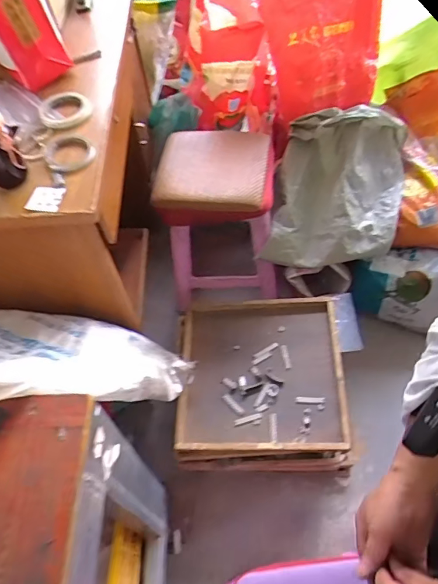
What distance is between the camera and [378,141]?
1.334 meters

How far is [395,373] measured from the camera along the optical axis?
1347 mm

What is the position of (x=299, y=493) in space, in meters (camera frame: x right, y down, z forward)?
(0.209, 0.519, 1.184)

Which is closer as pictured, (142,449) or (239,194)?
(239,194)

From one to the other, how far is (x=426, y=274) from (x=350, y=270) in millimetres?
223

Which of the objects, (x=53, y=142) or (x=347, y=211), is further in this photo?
(x=347, y=211)

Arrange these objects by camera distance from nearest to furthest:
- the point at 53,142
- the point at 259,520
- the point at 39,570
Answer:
the point at 39,570
the point at 53,142
the point at 259,520

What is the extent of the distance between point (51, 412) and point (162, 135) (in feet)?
4.178

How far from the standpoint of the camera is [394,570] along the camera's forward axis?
1.515 ft

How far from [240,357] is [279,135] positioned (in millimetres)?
774

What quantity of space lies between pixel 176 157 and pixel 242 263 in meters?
0.605

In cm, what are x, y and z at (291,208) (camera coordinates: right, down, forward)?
(20.8, -24.0, 132.2)

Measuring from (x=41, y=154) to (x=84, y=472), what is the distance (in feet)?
1.971

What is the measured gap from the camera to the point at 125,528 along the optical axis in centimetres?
92.4

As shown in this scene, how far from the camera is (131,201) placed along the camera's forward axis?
1738 millimetres

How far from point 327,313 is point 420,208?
1.409ft

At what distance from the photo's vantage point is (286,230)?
4.247 ft

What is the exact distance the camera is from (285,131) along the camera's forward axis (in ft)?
4.958

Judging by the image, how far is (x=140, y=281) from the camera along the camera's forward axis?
156.3 centimetres

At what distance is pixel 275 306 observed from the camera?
127.3cm

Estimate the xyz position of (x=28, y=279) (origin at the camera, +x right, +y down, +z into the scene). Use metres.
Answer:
(-0.421, -0.028, 1.012)

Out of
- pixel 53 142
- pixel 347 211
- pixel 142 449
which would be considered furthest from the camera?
pixel 142 449

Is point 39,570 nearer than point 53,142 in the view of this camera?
Yes
